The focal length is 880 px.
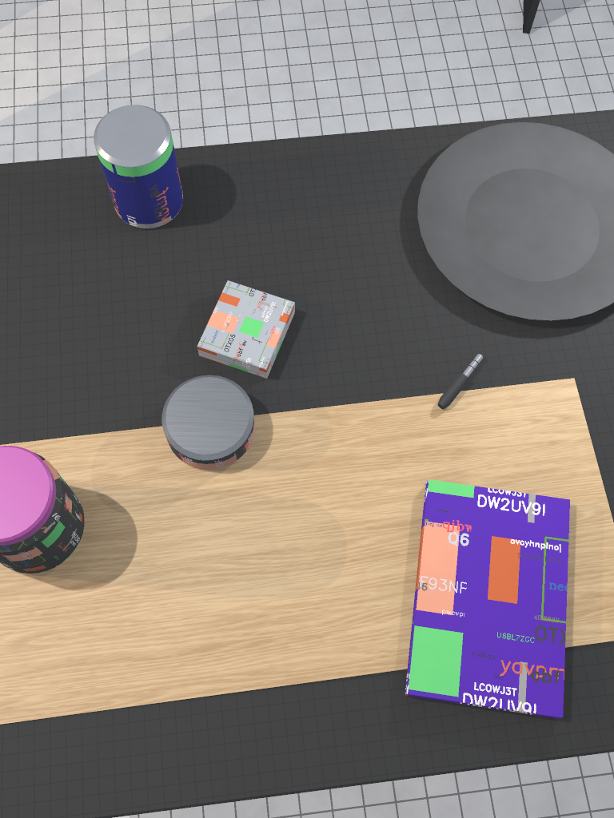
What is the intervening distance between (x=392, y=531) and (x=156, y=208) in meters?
0.404

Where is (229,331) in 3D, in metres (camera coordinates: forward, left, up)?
(0.860, 0.076, 0.075)

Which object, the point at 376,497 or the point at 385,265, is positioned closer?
the point at 376,497

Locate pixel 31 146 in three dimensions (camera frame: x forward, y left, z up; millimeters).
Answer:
(1706, 534, 509)

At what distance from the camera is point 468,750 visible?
2.418ft

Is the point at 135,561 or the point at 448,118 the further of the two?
the point at 448,118

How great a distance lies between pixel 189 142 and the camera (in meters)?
1.714

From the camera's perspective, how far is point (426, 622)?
76.1 centimetres

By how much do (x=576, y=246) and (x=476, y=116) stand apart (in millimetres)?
923

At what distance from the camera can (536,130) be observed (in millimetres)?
967

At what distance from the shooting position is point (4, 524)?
0.694 m

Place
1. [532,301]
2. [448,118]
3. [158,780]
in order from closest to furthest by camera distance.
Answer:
[158,780]
[532,301]
[448,118]

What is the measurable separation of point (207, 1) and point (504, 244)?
123.2 centimetres

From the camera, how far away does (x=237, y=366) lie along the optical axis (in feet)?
2.833

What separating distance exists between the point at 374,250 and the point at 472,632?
1.319ft

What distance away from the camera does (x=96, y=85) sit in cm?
176.5

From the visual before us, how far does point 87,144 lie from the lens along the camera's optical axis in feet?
5.607
